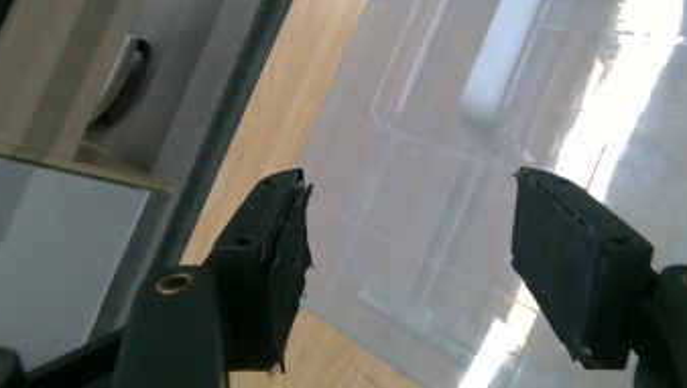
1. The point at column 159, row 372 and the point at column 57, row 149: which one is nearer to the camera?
the point at column 159, row 372
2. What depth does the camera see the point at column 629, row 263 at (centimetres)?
6.8 centimeters
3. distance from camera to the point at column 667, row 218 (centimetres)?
28.1 centimeters
